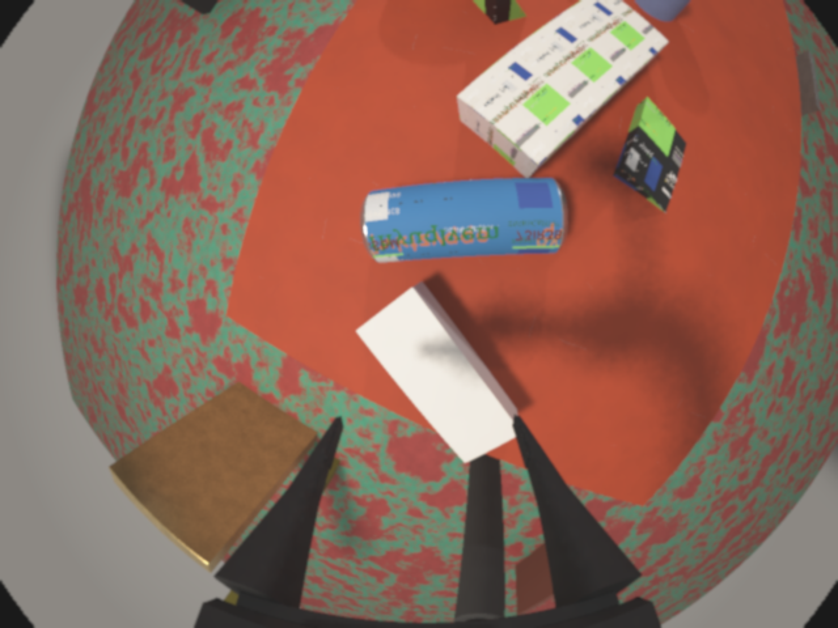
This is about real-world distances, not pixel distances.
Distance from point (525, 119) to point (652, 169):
0.122 m
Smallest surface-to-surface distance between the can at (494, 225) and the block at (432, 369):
0.018 m
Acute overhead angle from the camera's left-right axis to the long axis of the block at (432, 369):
52°
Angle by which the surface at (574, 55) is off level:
0°
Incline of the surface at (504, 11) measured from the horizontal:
90°
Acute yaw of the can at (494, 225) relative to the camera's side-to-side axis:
5°
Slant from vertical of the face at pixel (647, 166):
71°
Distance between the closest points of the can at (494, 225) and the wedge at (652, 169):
0.062 m
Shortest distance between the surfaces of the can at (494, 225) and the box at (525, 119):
0.005 m
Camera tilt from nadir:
16°
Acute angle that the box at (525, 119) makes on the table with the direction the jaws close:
45°
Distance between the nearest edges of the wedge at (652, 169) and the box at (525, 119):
0.020 m
